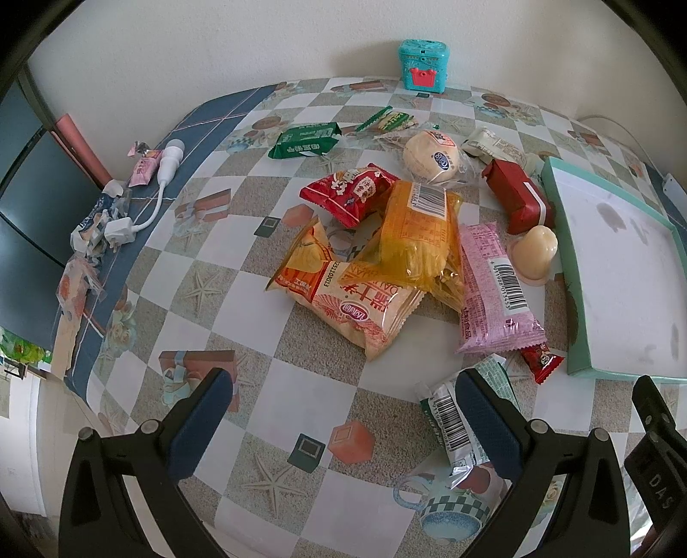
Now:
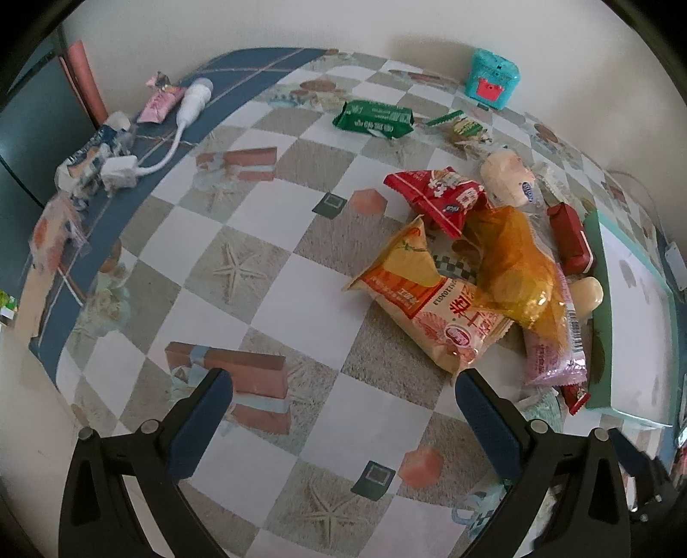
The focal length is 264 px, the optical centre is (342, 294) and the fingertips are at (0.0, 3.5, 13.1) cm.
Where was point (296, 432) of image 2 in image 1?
[243, 409]
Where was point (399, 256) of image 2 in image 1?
[295, 253]
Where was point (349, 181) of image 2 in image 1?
[283, 203]
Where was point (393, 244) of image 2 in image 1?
[295, 245]
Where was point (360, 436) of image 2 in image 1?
[293, 412]
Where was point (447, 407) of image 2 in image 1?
[373, 384]
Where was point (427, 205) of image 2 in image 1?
[332, 205]
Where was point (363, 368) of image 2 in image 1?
[291, 352]
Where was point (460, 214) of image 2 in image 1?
[356, 204]
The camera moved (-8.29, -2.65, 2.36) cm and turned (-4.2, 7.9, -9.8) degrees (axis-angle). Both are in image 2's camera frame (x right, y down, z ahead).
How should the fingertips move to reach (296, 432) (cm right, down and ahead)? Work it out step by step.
In image 1: (243, 409)
Lens distortion: too large to triangulate
Depth ≈ 14.6 cm
Right of the camera ≈ -2.9 cm
Down from the camera ≈ 8.5 cm
From the fingertips = (right, down, depth) − fingertips = (-2.9, 8.5, 14.6) − (0.0, 3.5, 13.1) = (-2.9, 5.0, 1.5) cm
Is that point where the fingertips would close? no
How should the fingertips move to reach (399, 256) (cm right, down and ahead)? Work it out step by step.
In image 1: (295, 253)
Lens distortion: small
With the camera's turn undone = (295, 253) rotated by (4.2, -7.9, 9.8) degrees = (265, 220)
Disparity in x = 265 − 399 = -134 px
Pixels from centre = 265 − 342 = -77 px
Depth = (focal length × move right − pixels from centre × move ahead) ÷ disparity = (264 × (-8.29) − (-77) × 2.36) ÷ (-134) = (-2188.56 − (-181.72)) ÷ (-134) = -2006.84 ÷ (-134) = 15.0 cm
Right of the camera ≈ 3.3 cm
Down from the camera ≈ -2.3 cm
From the fingertips = (right, down, depth) − fingertips = (3.3, -2.3, 15.0) − (0.0, 3.5, 13.1) = (3.3, -5.8, 1.9) cm
Is that point where the fingertips would close? no
